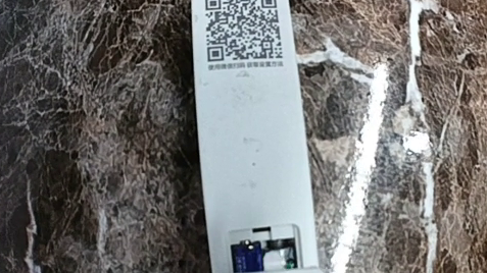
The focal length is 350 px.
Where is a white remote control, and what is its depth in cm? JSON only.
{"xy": [248, 132], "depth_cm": 11.1}
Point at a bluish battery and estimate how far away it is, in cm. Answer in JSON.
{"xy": [248, 256], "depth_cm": 10.9}
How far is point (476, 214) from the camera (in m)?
0.145
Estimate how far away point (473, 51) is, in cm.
15.1
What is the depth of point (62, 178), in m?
0.121
